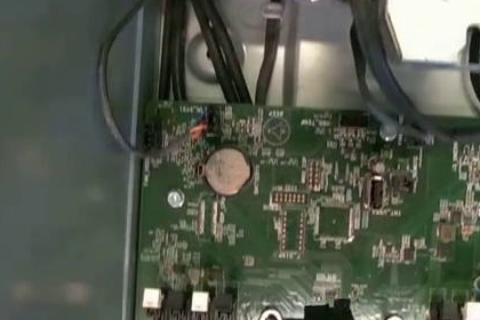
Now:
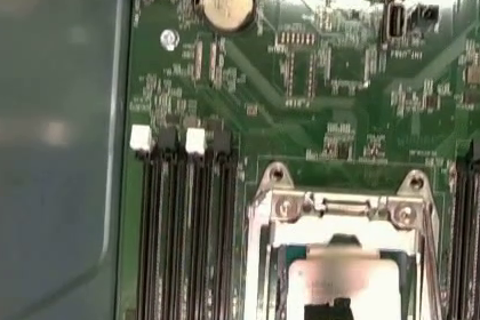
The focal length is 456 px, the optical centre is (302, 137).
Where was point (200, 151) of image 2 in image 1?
[204, 310]
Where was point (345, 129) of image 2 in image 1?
[332, 279]
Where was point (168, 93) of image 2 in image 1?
[175, 245]
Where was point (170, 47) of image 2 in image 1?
[176, 205]
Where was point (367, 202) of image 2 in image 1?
out of view
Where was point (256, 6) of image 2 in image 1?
[253, 170]
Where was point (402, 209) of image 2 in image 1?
out of view
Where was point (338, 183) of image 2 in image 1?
out of view
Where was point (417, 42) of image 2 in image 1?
[396, 202]
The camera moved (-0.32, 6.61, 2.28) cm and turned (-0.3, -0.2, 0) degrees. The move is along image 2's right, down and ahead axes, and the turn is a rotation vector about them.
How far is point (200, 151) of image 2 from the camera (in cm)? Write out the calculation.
Same point in image 1: (204, 310)
Lens distortion: small
With the camera's turn undone = (204, 310) rotated by (0.3, 0.2, 0) degrees = (206, 307)
Disparity in y = 307 - 151 = 156 px
Pixels from centre = 307 - 137 = 170 px
Depth = (focal length * move down - pixels from centre * move ahead) / disparity = (456 * 6.61 - 170 * 2.28) / 156 = (3014.16 - 387.6) / 156 = 2626.56 / 156 = 16.8 cm
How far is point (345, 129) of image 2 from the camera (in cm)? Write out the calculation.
Same point in image 1: (332, 279)
Lens distortion: small
With the camera's turn undone = (332, 279) rotated by (0.3, 0.2, 0) degrees = (334, 276)
Disparity in y = 276 - 129 = 147 px
Pixels from centre = 276 - 137 = 139 px
Depth = (focal length * move down - pixels from centre * move ahead) / disparity = (456 * 6.61 - 139 * 2.28) / 147 = (3014.16 - 316.92) / 147 = 2697.24 / 147 = 18.3 cm
